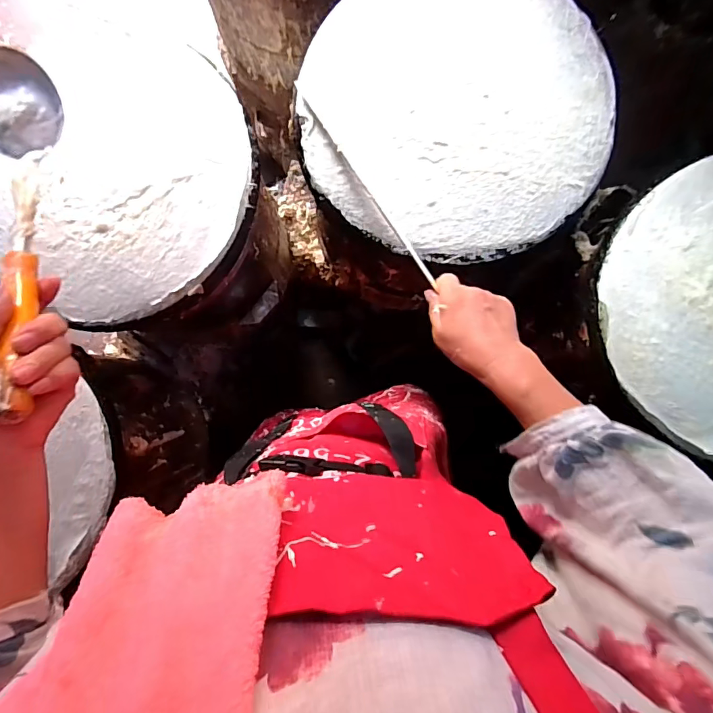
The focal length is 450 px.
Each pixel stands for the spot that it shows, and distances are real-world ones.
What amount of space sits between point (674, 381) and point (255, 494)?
506 millimetres

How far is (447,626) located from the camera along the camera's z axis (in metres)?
0.211

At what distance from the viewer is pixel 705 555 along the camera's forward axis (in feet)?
1.051

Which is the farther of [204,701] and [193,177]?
[193,177]

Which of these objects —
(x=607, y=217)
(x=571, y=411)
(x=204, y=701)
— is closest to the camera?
(x=204, y=701)

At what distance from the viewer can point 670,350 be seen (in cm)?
53.4

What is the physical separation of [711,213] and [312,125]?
1.554 feet

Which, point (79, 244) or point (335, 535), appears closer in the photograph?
point (335, 535)

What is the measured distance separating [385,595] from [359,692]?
0.049m

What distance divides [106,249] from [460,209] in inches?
16.92

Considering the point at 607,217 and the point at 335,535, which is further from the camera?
the point at 607,217

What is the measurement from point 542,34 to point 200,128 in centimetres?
42.8

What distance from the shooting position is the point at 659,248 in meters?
0.548

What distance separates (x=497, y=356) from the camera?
1.449 feet

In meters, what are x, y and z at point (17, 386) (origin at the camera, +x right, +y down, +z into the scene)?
(-0.226, 0.020, 0.285)

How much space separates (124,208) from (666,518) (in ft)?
2.053

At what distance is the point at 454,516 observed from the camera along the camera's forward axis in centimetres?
30.9

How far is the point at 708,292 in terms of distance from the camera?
0.534 metres

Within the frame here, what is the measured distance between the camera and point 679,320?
1.760ft

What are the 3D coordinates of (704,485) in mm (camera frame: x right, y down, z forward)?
(259, 97, 351)

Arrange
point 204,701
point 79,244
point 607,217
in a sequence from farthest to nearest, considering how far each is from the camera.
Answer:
point 607,217
point 79,244
point 204,701

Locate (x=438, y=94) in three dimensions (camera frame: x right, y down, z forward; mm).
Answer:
(93, -305, 546)

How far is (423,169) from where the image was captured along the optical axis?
0.548m
